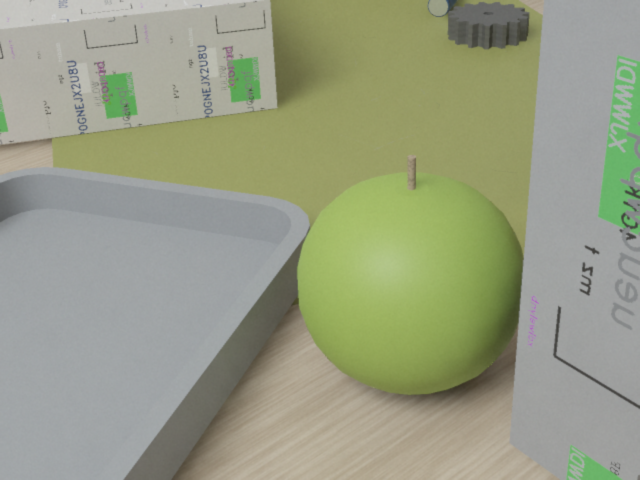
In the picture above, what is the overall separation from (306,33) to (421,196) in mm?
352

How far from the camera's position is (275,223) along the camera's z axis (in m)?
0.369

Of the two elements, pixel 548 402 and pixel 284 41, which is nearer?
pixel 548 402

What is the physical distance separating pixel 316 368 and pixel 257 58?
0.218 meters

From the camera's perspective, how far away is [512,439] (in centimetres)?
27.7

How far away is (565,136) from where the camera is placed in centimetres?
22.2

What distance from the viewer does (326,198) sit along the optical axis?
0.411m

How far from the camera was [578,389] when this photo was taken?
247mm

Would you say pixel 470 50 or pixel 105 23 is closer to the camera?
pixel 105 23

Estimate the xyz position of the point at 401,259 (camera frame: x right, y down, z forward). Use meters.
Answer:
(0.022, 0.005, 0.264)

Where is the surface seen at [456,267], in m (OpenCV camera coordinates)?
(0.038, 0.008, 0.264)

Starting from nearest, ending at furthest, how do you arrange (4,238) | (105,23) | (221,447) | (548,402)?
(548,402) < (221,447) < (4,238) < (105,23)

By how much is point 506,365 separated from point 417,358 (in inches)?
2.15

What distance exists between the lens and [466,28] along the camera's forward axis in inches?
22.49

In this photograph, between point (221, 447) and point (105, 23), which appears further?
point (105, 23)

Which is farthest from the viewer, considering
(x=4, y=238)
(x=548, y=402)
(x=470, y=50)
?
(x=470, y=50)

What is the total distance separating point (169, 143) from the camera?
468 millimetres

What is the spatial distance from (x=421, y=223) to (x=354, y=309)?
0.031m

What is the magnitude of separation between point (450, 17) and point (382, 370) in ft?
1.157

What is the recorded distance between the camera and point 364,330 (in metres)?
0.268

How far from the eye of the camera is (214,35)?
473 mm

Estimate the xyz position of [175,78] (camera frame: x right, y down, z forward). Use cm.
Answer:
(-7.2, -8.1, 47.8)

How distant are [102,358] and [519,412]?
135 mm
